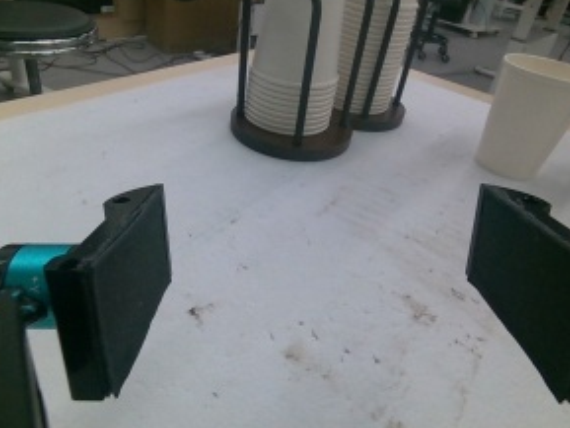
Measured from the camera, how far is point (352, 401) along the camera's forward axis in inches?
7.11

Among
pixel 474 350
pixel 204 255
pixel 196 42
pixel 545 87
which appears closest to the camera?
pixel 474 350

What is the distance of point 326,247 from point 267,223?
0.132 ft

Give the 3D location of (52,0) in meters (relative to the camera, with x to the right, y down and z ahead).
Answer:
(-1.295, -1.186, 2.338)

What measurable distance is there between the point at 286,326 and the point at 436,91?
1.478ft

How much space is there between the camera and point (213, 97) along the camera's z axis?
424 mm

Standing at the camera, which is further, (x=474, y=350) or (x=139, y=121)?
(x=139, y=121)

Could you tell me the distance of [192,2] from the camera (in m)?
2.440

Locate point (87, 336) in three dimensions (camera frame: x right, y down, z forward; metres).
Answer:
(-0.031, 0.019, 0.068)

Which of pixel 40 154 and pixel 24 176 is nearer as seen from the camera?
pixel 24 176

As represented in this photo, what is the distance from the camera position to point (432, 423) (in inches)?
7.03

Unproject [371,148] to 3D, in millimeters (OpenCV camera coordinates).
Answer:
(77, -58, 382)

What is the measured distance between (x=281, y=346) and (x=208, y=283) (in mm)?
52

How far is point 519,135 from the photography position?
1.148ft

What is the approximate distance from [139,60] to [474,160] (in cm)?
234.2

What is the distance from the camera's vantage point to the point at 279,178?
317 mm

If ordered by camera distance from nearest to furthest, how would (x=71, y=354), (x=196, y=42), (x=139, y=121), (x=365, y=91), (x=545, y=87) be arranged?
(x=71, y=354) → (x=545, y=87) → (x=139, y=121) → (x=365, y=91) → (x=196, y=42)

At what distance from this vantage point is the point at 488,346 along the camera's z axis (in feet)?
0.708

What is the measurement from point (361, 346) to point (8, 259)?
6.50 inches

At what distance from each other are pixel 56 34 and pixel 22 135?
0.758 m

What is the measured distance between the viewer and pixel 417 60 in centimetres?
314.5

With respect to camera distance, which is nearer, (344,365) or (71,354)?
(71,354)

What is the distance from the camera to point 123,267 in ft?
0.248
